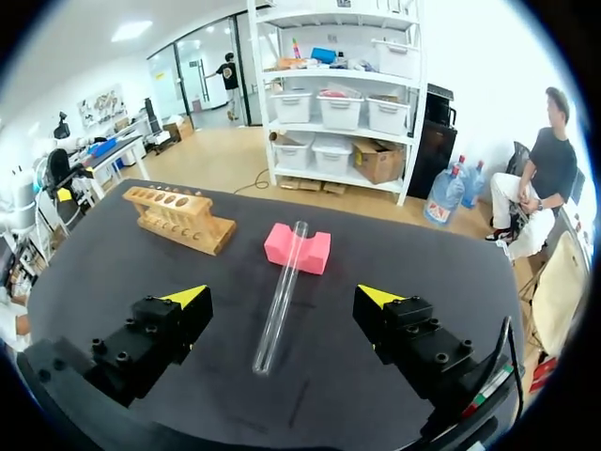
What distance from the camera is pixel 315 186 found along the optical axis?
65.80 inches

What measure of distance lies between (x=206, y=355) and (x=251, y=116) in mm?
3886

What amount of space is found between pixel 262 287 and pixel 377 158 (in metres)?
1.324

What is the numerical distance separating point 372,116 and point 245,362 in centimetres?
138.9

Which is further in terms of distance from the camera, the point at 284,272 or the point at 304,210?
the point at 304,210

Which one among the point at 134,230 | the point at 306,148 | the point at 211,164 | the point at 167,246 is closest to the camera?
the point at 167,246

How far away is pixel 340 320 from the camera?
0.205 meters

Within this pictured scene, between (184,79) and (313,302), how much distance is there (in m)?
4.926

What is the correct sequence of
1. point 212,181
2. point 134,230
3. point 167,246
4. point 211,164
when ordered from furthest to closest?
point 211,164 > point 212,181 > point 134,230 > point 167,246

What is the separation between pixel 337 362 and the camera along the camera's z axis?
0.167m

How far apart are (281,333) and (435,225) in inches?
61.61

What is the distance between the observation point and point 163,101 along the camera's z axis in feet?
11.008

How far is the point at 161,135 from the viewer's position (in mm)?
3002

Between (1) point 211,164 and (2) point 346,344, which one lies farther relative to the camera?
(1) point 211,164

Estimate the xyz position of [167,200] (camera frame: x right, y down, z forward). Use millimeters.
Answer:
(-190, -29, 270)

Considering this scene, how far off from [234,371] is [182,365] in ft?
0.220

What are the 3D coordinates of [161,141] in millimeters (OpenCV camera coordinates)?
(-2429, -1493, 3046)

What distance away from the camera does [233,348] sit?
7.31 inches

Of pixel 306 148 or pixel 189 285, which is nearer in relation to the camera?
pixel 189 285

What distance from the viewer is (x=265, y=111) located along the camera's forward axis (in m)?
1.346

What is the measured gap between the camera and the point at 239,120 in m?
3.549

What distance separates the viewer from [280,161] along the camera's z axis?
1.650 meters

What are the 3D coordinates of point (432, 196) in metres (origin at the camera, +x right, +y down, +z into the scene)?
(1.105, -0.170, 1.227)
